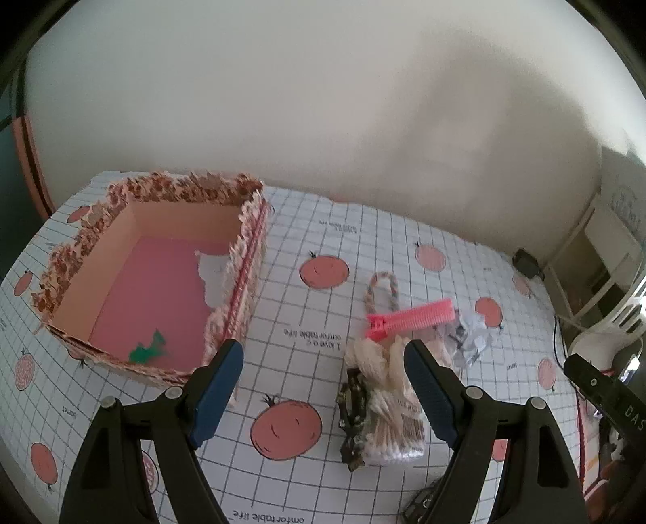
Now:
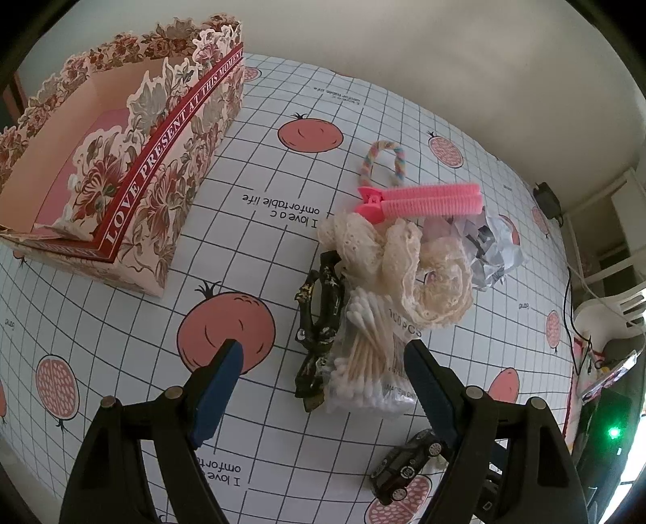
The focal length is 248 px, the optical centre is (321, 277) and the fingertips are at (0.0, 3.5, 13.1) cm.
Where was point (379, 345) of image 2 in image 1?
[393, 422]
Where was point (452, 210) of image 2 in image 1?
[434, 321]
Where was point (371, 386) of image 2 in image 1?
[391, 446]
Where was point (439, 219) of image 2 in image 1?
[427, 328]
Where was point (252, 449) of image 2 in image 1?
[312, 504]
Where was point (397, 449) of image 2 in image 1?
[418, 491]
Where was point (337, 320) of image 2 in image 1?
[364, 411]
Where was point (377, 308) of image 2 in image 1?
[389, 399]
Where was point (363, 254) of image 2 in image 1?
[376, 368]
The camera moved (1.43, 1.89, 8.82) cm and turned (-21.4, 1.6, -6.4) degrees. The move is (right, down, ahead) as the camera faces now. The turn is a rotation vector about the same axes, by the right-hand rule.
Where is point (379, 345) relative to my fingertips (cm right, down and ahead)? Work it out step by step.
Match in image 1: (393, 422)
Lens distortion: too large to triangulate
Estimated depth ≈ 13.5 cm
Right of the camera ≈ 3.3 cm
Down from the camera ≈ 3.9 cm
From the fingertips = (right, down, depth) − fingertips = (3.3, 3.9, 13.5) − (0.0, 3.5, 13.1) = (3.3, 0.4, 0.4) cm
If I closed now, would that point be between the fingertips? maybe
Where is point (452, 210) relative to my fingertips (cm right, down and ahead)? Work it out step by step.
Match in image 1: (434, 321)
Lens distortion: too large to triangulate
Estimated depth ≈ 16.7 cm
Right of the camera ≈ 10.1 cm
Down from the camera ≈ -5.2 cm
From the fingertips = (right, down, depth) − fingertips = (10.1, -5.2, 16.7) − (0.0, 3.5, 13.1) = (10.1, -8.7, 3.6) cm
If I closed now, would that point be between the fingertips? no
